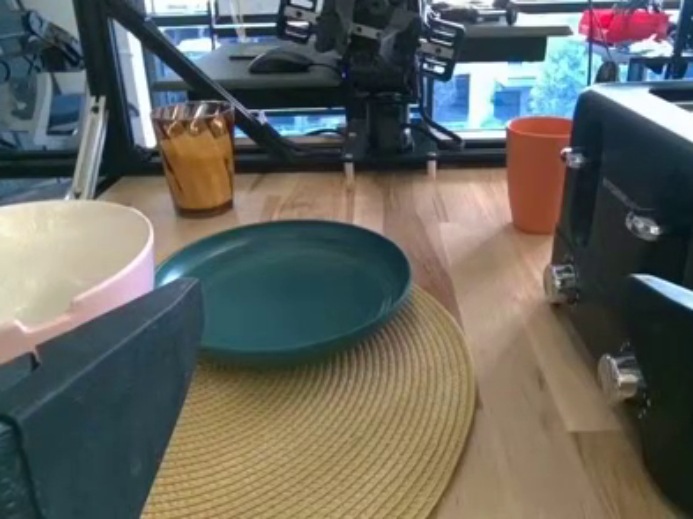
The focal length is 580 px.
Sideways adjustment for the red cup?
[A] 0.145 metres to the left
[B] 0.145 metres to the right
B
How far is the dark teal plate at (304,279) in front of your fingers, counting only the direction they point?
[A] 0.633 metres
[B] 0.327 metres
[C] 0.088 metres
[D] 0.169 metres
B
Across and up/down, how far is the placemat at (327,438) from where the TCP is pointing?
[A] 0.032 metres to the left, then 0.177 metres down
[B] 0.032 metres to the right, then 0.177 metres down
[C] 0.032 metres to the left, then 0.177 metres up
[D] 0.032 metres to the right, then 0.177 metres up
A
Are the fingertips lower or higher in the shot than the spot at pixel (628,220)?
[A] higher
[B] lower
B
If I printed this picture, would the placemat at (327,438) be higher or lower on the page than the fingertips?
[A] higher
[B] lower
B
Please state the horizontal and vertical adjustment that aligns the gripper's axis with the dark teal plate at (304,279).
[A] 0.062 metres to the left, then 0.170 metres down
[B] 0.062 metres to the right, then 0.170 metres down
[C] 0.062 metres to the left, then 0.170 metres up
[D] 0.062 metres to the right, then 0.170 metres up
A
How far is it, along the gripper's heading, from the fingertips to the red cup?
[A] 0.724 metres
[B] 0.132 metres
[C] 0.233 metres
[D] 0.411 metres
D
